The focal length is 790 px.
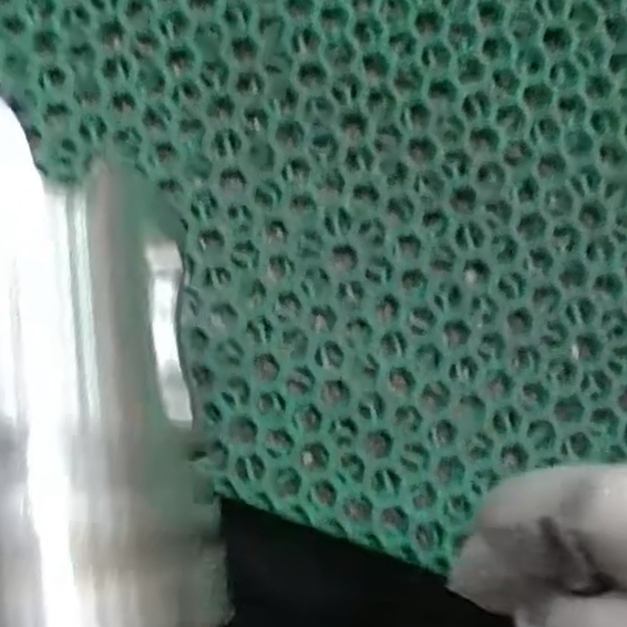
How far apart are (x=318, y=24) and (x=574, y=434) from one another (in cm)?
15.6

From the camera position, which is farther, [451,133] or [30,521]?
[451,133]

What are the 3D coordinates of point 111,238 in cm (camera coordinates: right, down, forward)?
(-6.4, -2.3, 24.6)

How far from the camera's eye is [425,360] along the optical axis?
26.1 centimetres

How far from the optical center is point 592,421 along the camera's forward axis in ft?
0.876

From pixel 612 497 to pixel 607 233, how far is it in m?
0.158

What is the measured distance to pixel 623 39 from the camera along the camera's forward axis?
29.2 centimetres

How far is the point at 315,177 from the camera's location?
264 mm

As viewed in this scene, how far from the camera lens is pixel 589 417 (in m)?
0.267

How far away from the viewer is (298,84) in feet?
0.877

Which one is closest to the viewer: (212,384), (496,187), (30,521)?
(30,521)

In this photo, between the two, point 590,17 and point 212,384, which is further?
point 590,17

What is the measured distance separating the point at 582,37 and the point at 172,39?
13.6 centimetres

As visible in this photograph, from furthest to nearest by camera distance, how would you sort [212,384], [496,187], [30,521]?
[496,187], [212,384], [30,521]

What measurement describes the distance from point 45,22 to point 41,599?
0.195m

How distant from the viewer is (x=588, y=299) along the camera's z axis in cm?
27.5

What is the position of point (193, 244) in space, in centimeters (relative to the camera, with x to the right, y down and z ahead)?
(-3.9, -2.1, 25.1)

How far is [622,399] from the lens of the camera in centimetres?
27.1

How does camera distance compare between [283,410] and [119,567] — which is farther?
[283,410]

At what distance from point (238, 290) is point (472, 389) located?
0.081m

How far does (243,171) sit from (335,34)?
55 millimetres

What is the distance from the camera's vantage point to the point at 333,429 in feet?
0.824

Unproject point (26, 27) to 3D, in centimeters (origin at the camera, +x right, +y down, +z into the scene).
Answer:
(-9.3, -9.1, 25.2)
